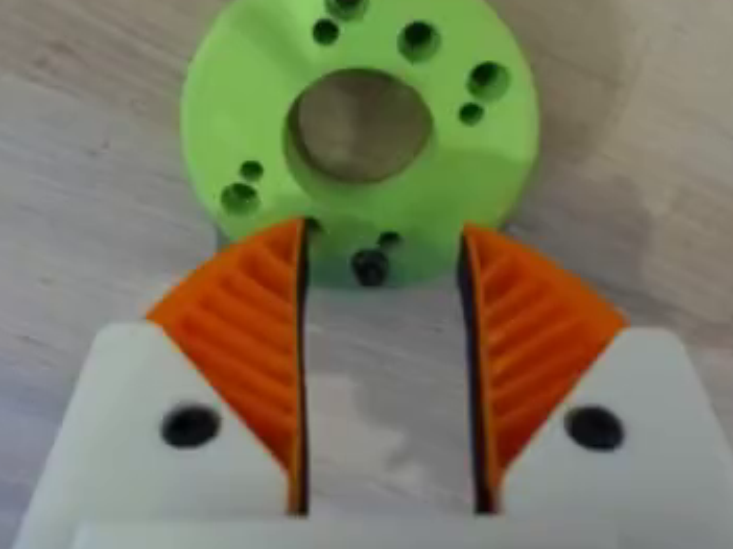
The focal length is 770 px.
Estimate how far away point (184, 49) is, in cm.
19.3
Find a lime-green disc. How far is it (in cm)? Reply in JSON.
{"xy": [360, 7], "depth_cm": 17.7}
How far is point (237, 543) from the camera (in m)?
0.114
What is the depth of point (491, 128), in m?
0.188
